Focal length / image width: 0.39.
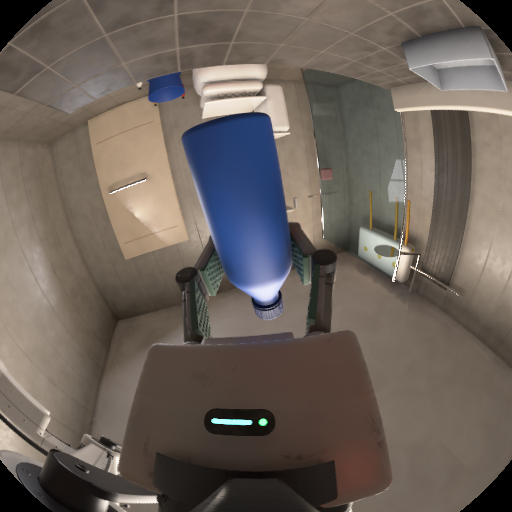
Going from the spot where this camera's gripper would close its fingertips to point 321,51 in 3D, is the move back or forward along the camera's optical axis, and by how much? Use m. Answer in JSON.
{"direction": "forward", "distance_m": 0.061}

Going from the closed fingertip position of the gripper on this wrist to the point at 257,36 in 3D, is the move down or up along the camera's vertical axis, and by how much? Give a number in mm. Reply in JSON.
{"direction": "up", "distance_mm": 345}

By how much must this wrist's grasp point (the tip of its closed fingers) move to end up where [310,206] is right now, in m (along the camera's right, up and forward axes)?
(0.728, 0.653, 2.353)

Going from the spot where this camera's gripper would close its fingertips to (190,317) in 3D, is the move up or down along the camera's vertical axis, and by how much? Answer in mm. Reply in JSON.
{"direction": "down", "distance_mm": 38}

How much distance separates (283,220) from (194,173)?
0.059 metres

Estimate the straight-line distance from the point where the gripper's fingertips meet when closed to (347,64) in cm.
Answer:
48.6

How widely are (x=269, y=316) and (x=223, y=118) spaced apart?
6.02 inches

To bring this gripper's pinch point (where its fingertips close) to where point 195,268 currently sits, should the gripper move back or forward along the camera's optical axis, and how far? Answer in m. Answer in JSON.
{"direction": "back", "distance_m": 0.034}

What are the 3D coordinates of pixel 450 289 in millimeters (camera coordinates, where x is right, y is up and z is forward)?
(1949, -336, 1268)

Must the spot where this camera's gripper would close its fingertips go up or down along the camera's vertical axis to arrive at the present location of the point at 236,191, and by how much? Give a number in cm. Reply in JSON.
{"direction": "up", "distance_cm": 2.5}

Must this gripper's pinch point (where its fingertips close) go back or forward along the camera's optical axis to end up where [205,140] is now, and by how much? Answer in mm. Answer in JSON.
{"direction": "back", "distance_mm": 77}

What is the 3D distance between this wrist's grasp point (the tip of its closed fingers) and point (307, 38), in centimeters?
37.4

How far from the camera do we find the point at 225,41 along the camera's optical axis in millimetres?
178

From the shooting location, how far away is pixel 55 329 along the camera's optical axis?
3.417ft

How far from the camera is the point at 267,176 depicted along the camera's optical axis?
9.8 cm

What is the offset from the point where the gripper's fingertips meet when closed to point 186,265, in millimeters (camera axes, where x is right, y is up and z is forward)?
(-854, -125, 2163)

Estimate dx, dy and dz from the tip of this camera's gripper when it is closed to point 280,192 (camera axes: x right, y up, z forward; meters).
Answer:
(0.014, 0.029, -0.048)

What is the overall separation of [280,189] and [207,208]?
0.044 m

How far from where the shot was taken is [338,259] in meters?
2.854

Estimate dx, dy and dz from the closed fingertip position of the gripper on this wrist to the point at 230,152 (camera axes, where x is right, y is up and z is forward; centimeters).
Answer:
(-1.2, 4.1, -7.4)
